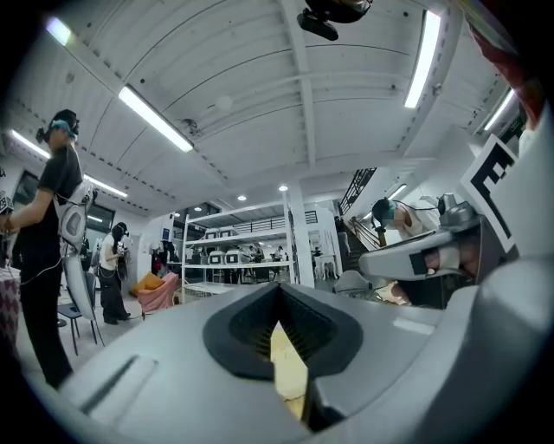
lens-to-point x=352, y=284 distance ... 1.53 m.
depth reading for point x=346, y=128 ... 1.81 m.
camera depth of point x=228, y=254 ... 2.14 m.
